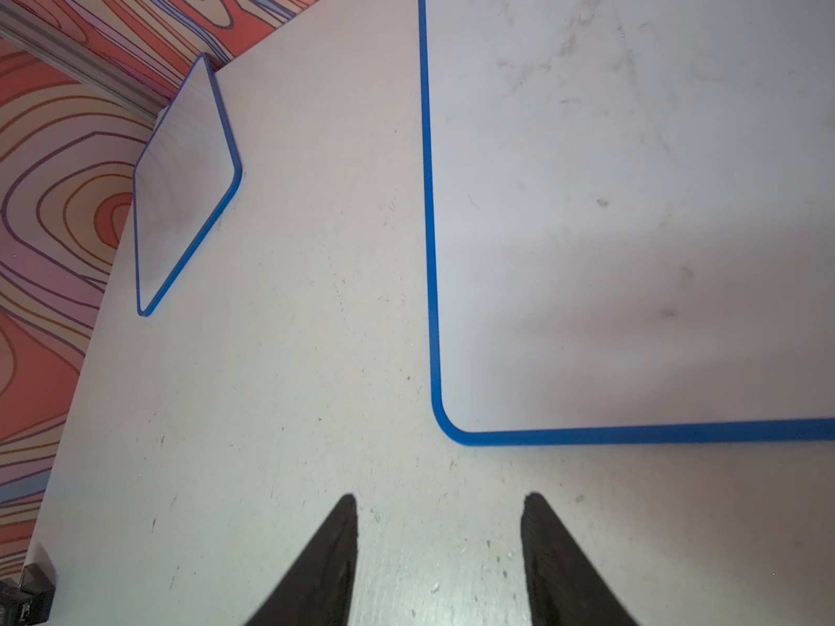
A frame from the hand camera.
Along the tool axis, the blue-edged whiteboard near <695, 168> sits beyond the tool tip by 8.9 centimetres.
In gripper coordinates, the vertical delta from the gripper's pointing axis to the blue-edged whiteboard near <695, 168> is 7.3 centimetres up.
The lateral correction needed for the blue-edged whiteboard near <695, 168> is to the right.
